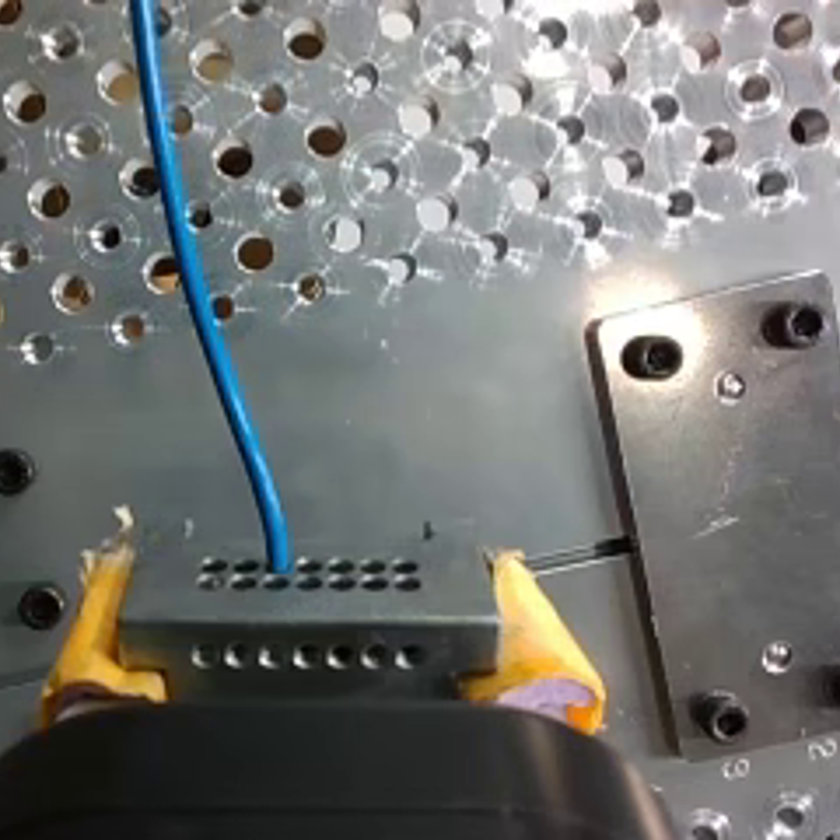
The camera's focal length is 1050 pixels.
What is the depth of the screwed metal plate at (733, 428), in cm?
23.2
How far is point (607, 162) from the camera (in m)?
0.23
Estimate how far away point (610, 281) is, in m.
0.23
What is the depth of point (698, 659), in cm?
23.2
